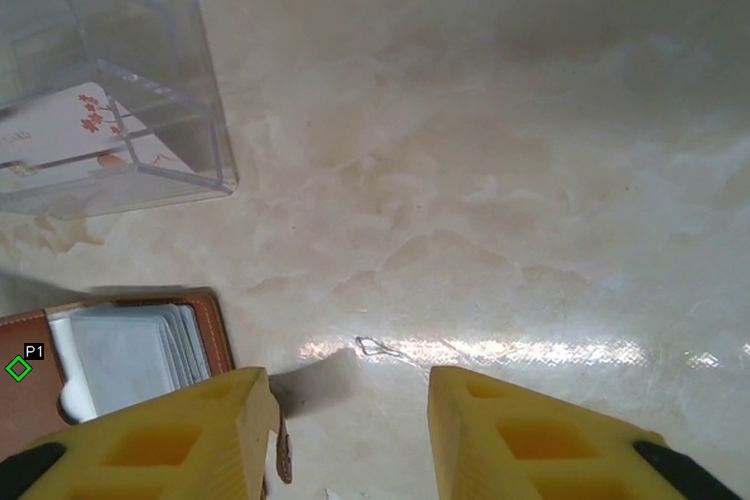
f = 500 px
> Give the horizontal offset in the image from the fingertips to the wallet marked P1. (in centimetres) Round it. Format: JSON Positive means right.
{"right_cm": -17}
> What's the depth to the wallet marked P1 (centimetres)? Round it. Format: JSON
{"estimate_cm": 25}
